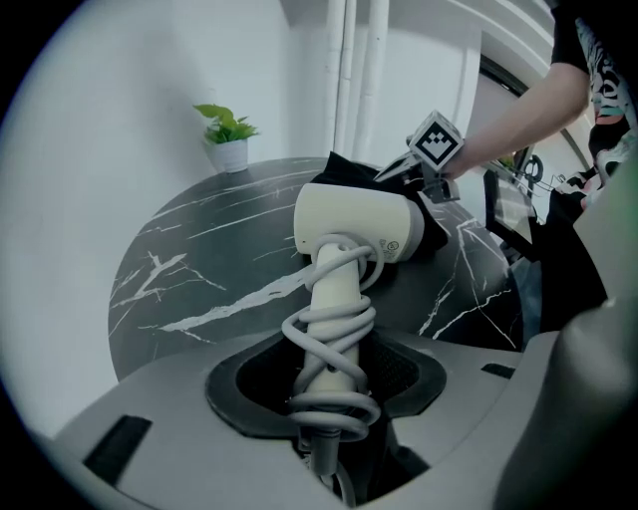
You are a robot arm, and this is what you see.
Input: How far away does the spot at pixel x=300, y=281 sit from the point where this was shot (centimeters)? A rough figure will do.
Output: Somewhere near 14 centimeters.
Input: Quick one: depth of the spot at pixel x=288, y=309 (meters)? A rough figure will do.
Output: Looks like 0.12 meters.
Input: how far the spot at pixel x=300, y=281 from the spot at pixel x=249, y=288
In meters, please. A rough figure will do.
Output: Close to 0.05 meters.
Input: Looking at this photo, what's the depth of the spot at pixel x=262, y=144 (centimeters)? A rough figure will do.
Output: Around 62 centimeters.
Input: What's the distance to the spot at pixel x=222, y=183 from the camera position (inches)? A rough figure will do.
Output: That's 13 inches.
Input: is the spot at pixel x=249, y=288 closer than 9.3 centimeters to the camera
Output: no
